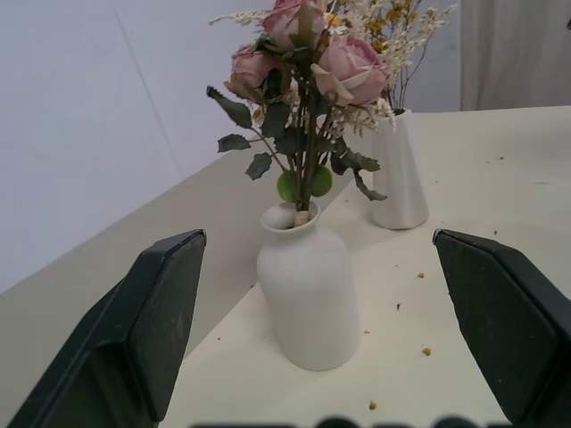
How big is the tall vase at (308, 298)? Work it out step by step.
True span ≈ 14.7 cm
Opposite edges: (293, 206), (321, 370)
Apparent span = √((321 − 293)² + (370 − 206)²) = 166 px
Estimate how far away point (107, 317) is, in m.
0.063
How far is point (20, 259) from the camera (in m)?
0.563
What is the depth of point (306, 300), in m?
0.270
